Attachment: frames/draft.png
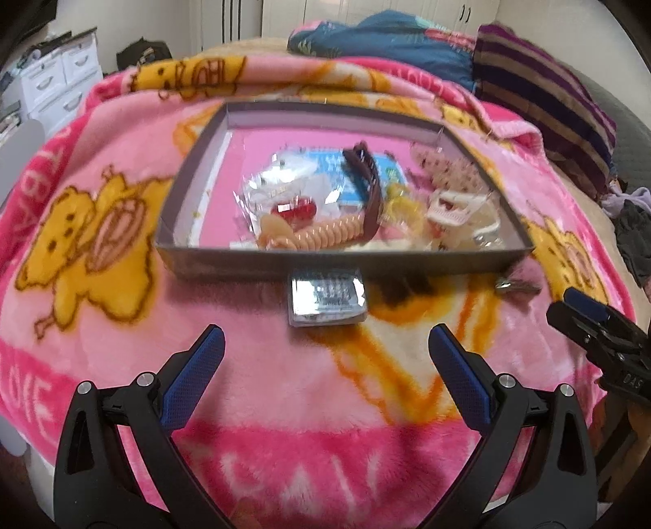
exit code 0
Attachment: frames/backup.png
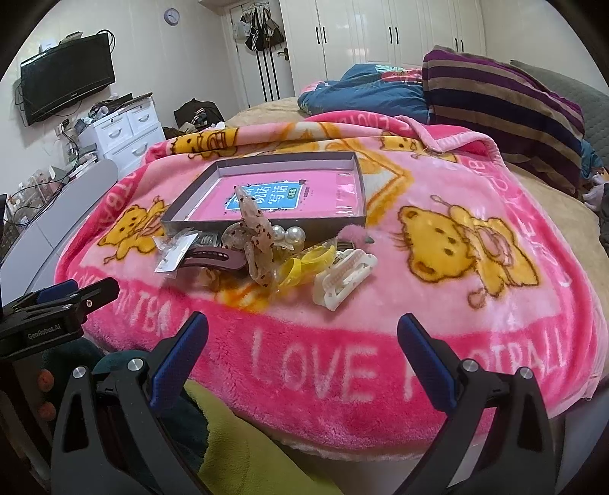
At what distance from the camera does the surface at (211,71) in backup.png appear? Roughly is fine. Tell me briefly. Around 212 cm.
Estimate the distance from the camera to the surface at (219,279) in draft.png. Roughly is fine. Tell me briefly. It's about 15 cm away.
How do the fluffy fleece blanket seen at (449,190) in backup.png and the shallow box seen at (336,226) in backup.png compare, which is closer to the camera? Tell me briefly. The shallow box sits closer.
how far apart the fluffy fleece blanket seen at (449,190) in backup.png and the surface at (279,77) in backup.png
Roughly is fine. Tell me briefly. About 322 cm.
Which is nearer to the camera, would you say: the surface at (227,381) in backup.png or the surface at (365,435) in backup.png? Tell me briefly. Should be the surface at (365,435) in backup.png.
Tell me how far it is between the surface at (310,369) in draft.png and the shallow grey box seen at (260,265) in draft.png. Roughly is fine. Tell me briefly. About 7 cm apart.
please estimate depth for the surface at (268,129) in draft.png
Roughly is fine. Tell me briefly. Its depth is about 28 cm.
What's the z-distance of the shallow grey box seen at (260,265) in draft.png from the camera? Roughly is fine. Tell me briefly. That's 14 cm.
